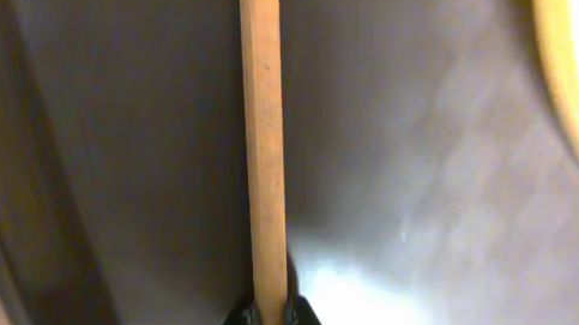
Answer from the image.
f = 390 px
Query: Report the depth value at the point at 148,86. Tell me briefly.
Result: Somewhere near 3.2 inches.
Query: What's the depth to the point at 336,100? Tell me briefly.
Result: About 3.5 inches.
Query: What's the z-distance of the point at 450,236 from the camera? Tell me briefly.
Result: That's 3.9 inches.
